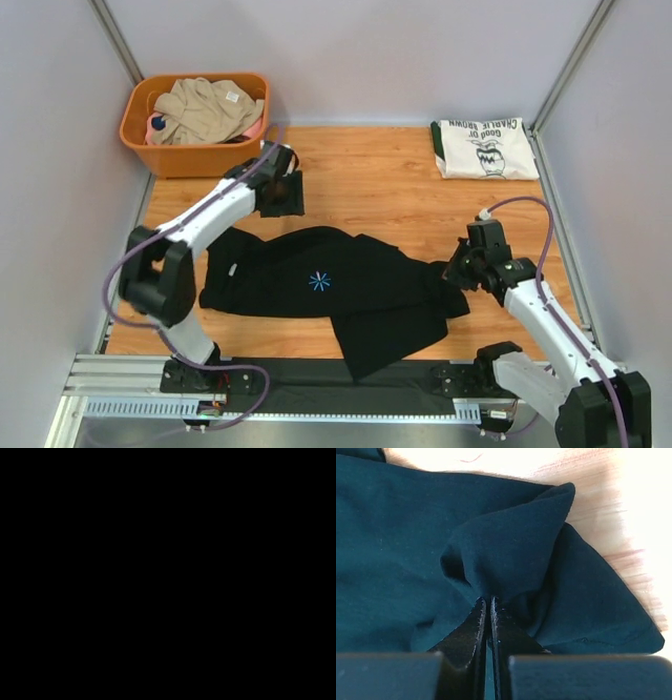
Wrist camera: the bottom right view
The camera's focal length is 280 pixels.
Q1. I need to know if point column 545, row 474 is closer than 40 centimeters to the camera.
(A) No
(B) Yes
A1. B

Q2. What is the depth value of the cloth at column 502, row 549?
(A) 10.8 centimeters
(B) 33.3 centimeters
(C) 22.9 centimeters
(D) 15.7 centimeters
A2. D

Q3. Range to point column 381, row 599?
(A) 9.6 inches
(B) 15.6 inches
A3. A

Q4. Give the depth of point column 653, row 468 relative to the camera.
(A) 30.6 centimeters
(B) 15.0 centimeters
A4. B

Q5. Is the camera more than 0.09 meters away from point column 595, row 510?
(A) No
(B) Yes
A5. B

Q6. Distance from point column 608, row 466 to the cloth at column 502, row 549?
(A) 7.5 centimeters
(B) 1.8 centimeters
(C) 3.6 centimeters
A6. A

